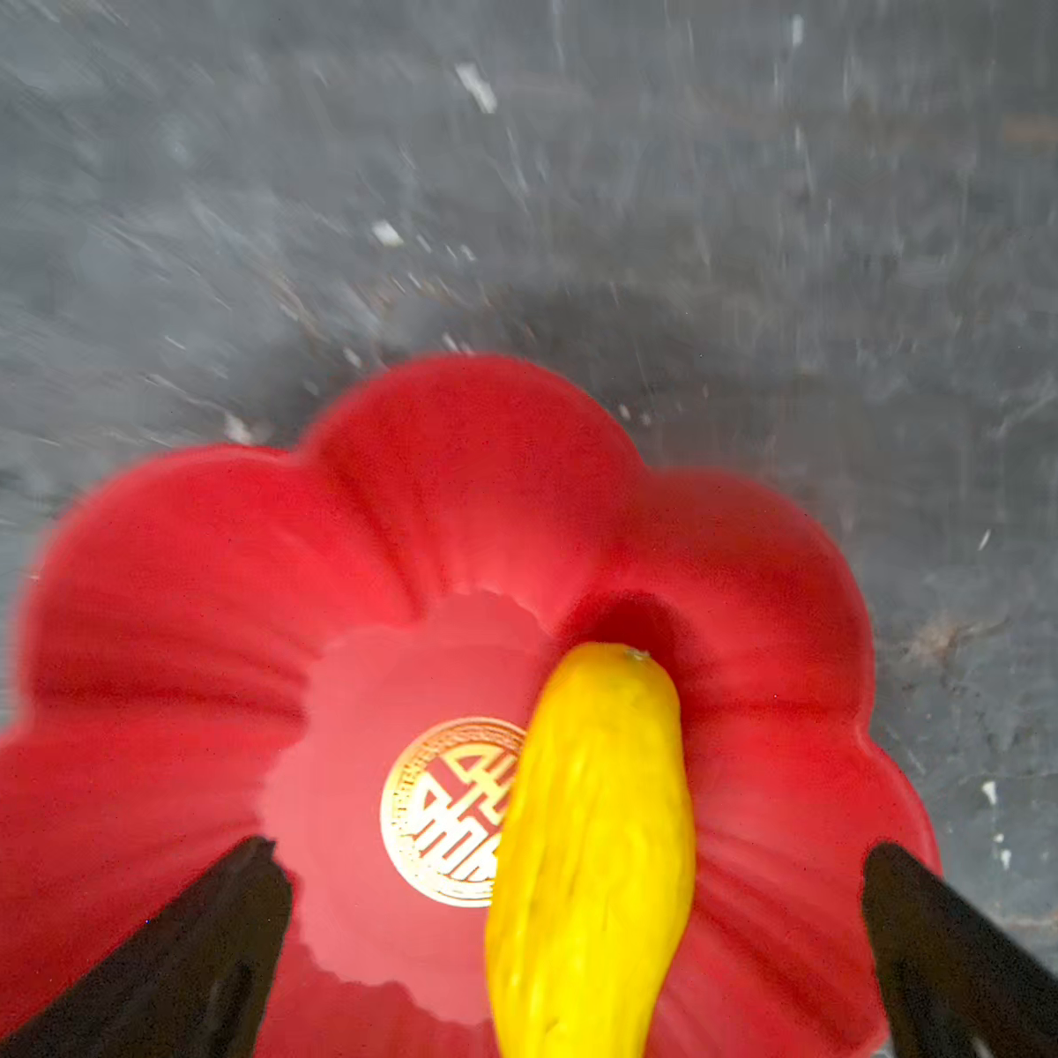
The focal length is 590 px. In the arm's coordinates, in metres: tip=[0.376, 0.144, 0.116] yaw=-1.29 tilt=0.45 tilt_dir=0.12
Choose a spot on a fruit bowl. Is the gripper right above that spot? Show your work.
Fruit bowl: at (301, 626)
Going straight down, the gripper lands at: (562, 725)
Offset right in the image ≈ -0.078 m
Offset up in the image ≈ 0.021 m
Image right, in the arm's axes = (cos(yaw), sin(yaw)) = (cos(-1.29), sin(-1.29)) = (0.277, -0.961)
Image up, in the arm's axes = (-sin(yaw), cos(yaw)) = (0.961, 0.277)
Move = offset right × image right + offset up × image up = -0.078 × (0.277, -0.961) + 0.021 × (0.961, 0.277) = (-0.001, 0.081) m
New position = tip + move = (0.376, 0.144) + (-0.001, 0.081) = (0.375, 0.225) m
Length of the move = √((-0.001)² + 0.081²) = 0.081 m
Lined up (within 0.02 m)? 0.081 ≥ 0.02, so no
